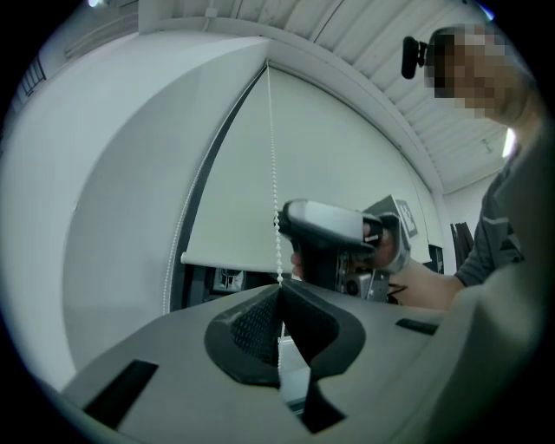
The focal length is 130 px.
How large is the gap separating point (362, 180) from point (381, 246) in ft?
1.52

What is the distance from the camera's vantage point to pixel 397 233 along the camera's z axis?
0.407 ft

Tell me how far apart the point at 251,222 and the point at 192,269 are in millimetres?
180

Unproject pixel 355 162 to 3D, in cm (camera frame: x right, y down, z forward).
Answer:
(35.2, -26.3, 51.3)

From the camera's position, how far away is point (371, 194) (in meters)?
0.48

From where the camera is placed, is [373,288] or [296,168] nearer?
[373,288]

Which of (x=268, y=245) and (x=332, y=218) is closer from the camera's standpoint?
(x=332, y=218)

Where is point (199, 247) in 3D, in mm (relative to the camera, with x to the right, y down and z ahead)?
(-150, 52, 223)

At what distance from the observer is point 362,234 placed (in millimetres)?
122

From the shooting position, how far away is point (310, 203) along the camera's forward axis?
123mm

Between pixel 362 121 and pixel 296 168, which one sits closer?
pixel 296 168

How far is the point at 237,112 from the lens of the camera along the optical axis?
36.0cm

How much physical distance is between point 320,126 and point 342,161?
20.8cm

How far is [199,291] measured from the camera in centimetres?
25.6

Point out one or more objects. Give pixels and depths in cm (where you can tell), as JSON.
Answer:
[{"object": "cream fabric roller blind", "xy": [347, 166], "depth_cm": 47.2}, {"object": "white beaded pull chain", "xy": [273, 166]}]

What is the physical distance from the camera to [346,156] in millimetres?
494

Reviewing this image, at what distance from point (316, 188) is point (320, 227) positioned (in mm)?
276

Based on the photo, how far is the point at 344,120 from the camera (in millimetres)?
662
